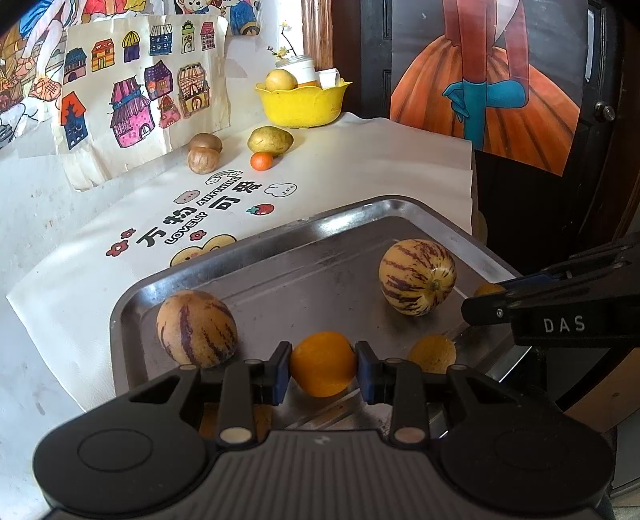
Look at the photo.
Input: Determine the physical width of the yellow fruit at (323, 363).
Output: The yellow fruit at (323, 363) is approximately 3.1 cm in width.
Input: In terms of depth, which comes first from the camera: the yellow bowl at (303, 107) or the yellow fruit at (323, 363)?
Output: Of the yellow bowl at (303, 107) and the yellow fruit at (323, 363), the lower depth value goes to the yellow fruit.
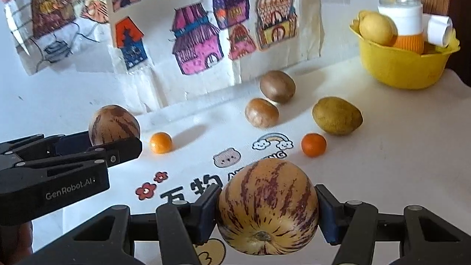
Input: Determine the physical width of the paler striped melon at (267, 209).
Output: The paler striped melon at (267, 209) is approximately 4.4 cm in width.
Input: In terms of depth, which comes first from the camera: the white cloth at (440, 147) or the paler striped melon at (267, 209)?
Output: Of the white cloth at (440, 147) and the paler striped melon at (267, 209), the lower depth value goes to the paler striped melon.
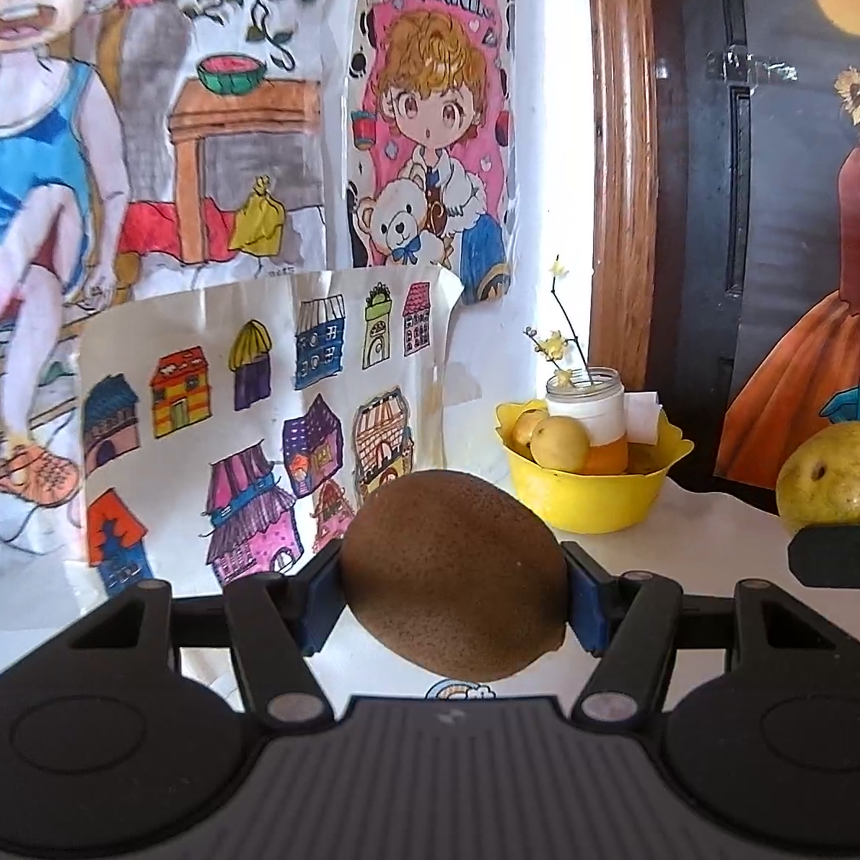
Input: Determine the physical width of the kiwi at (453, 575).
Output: The kiwi at (453, 575) is approximately 5.9 cm in width.
